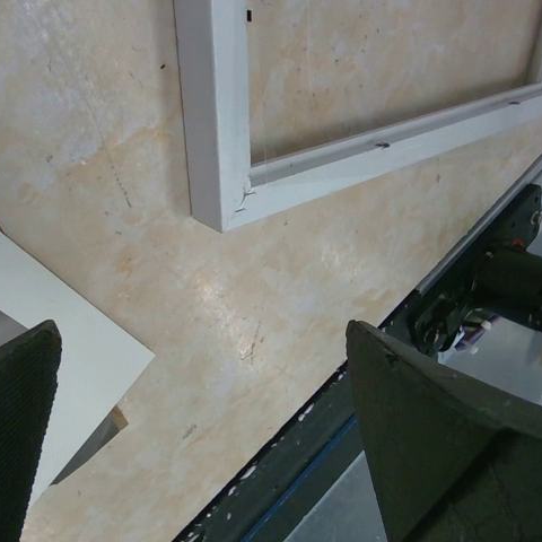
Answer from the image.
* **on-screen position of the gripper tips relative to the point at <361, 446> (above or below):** above
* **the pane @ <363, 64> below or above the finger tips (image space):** above
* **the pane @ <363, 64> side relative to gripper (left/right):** right
